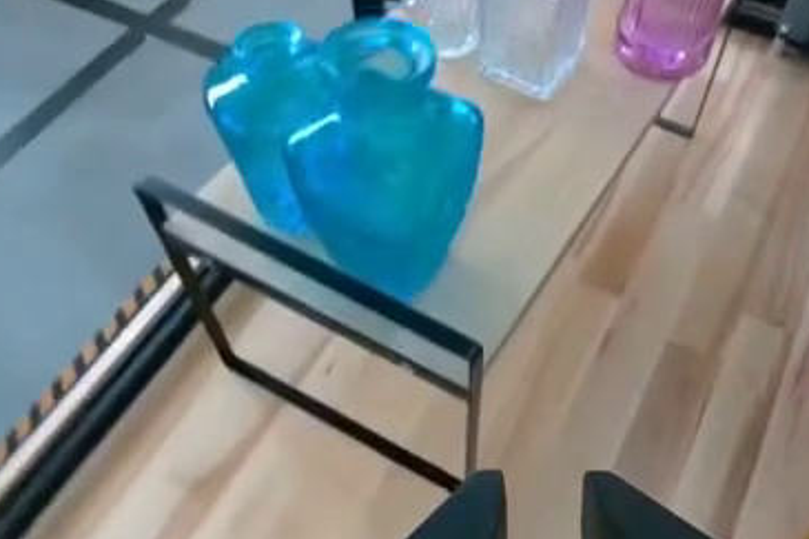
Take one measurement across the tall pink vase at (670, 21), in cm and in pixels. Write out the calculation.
True span ≈ 6.1 cm
Edge pixels: (623, 10), (716, 32)
Span in pixels = sqrt((716 - 623)^2 + (32 - 10)^2) = 96 px
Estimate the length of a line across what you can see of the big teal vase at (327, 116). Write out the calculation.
True span ≈ 12.5 cm
Edge pixels: (227, 56), (468, 202)
Span in pixels = sqrt((468 - 227)^2 + (202 - 56)^2) = 282 px
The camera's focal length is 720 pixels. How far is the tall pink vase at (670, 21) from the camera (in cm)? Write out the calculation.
Depth = focal length * true span / span in pixels = 720 * 6.1 / 96 = 45.8 cm
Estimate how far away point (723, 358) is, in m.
0.53
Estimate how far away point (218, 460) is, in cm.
47.8
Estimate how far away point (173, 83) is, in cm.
190.0
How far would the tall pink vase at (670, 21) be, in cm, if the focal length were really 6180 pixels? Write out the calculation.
Depth = focal length * true span / span in pixels = 6180 * 6.1 / 96 = 392.7 cm
